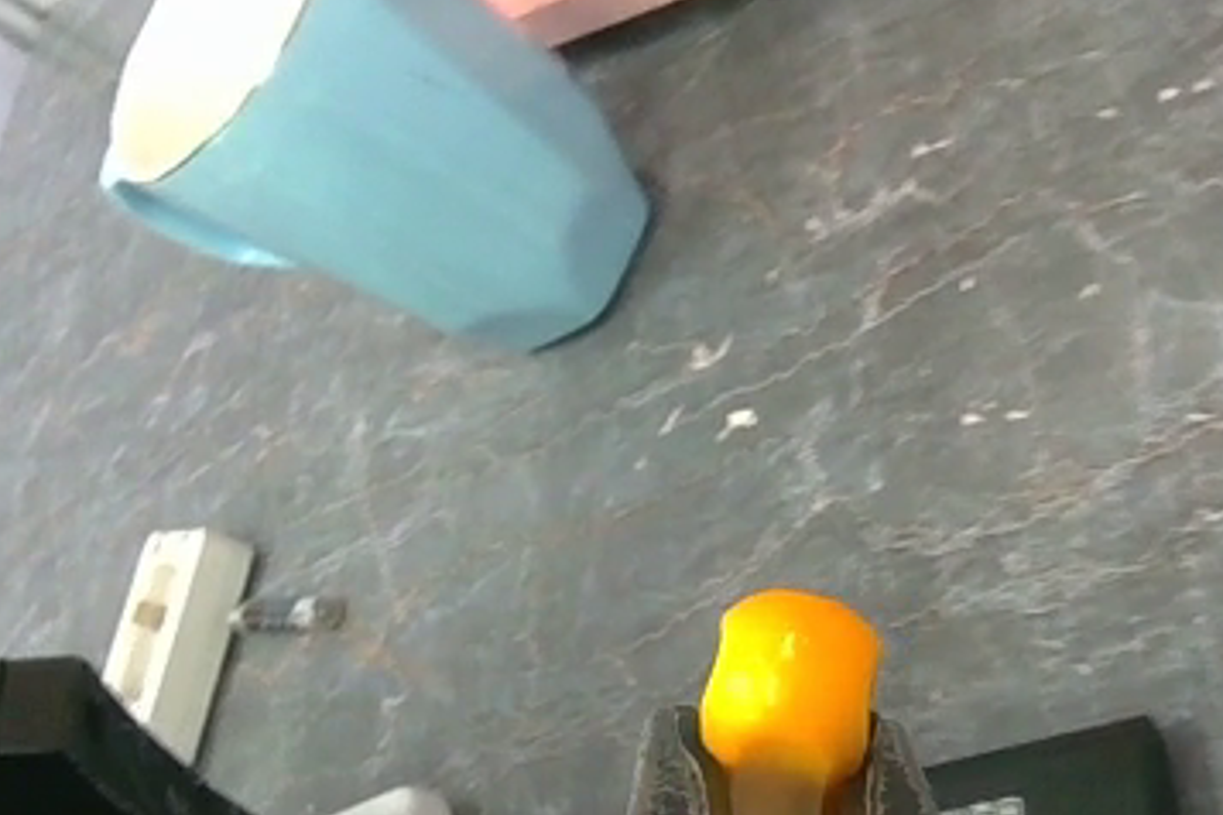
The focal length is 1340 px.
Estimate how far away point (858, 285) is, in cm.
30.7
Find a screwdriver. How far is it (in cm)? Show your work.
Pixel: (786, 693)
Edge pixels: (705, 745), (856, 775)
Size in the image = sqrt((856 - 705)**2 + (775 - 745)**2) = 154 px
Physical size ~ 1.4 cm
Distance from the camera = focal length * physical size / size in the image = 1340 * 1.4 / 154 = 12.2 cm
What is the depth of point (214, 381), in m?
0.489
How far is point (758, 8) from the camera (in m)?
0.363
